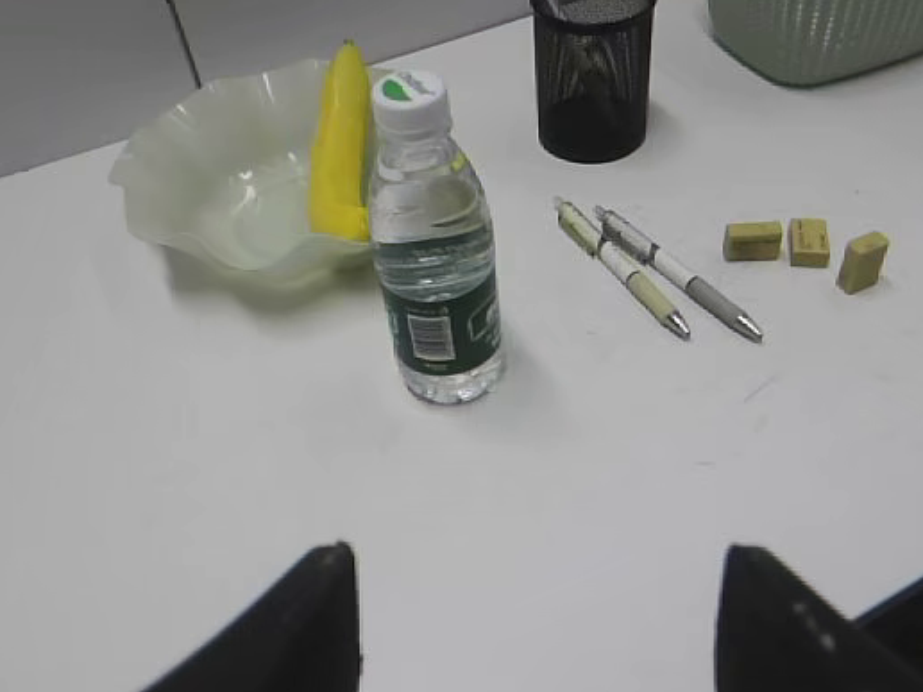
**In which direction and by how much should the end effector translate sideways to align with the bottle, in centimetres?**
left by 4.2

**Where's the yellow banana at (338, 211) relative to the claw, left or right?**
left

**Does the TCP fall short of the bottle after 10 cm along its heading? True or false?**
true

